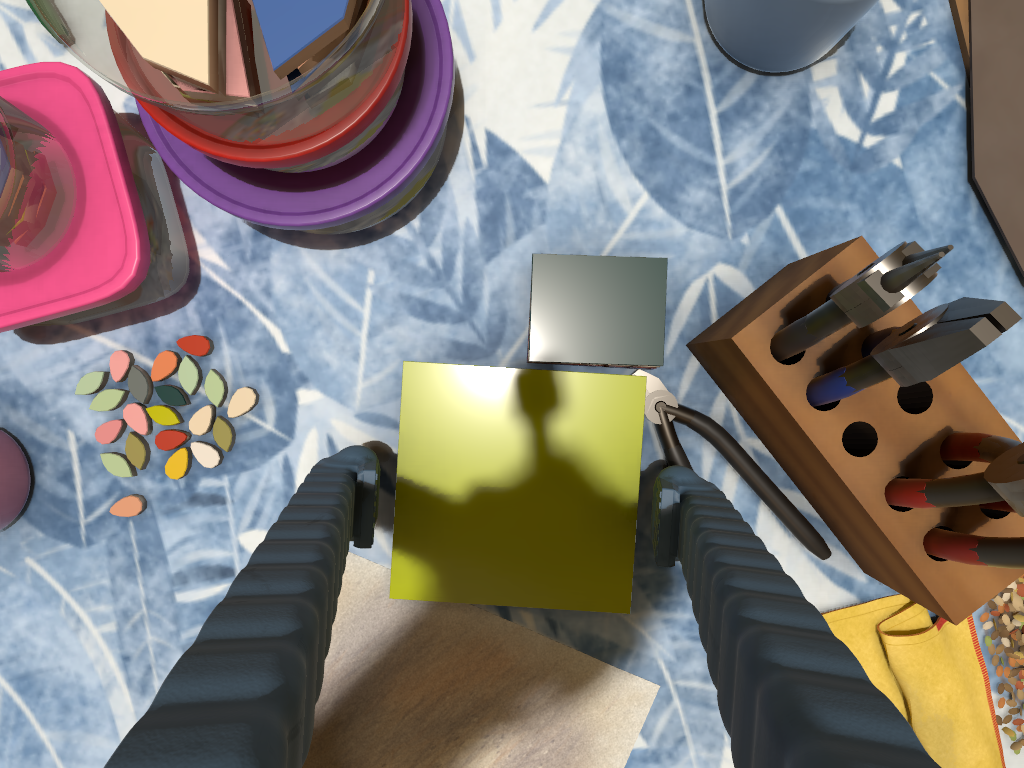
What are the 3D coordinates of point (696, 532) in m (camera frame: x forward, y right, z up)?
(0.209, 0.070, -0.057)

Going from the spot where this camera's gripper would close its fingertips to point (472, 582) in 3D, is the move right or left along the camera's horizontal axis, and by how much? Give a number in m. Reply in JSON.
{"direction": "left", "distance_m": 0.024}

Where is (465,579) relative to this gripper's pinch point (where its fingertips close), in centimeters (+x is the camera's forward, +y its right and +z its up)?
(1.0, -2.8, -4.7)

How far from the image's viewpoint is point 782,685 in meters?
0.100

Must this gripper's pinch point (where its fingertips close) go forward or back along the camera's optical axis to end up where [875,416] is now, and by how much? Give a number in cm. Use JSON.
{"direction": "back", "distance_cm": 3.6}

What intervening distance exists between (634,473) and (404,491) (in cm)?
12.9

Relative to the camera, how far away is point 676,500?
0.259 m

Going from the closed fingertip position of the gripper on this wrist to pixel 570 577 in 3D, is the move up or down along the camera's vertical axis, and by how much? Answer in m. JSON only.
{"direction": "down", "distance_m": 0.045}

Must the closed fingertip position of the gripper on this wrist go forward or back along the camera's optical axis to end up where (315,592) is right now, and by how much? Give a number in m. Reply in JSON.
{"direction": "back", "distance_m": 0.167}

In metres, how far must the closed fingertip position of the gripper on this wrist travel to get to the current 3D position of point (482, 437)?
0.039

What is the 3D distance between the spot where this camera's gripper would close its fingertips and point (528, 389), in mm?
61

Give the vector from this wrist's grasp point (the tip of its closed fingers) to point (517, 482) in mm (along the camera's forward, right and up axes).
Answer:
(9, 1, 8)

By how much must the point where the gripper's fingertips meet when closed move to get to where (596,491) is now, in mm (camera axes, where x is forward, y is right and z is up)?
(9, 45, 3)

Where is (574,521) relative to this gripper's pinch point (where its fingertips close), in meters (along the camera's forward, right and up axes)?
(0.009, 0.033, -0.014)

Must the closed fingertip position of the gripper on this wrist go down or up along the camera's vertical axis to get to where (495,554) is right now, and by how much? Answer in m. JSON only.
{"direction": "down", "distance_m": 0.032}

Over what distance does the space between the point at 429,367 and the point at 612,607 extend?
169mm

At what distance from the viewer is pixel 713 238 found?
0.327 m

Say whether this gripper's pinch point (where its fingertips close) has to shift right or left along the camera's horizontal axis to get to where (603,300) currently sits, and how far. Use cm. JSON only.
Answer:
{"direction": "right", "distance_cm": 4.9}

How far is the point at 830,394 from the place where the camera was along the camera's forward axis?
243 mm

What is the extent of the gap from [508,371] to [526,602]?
13.0cm
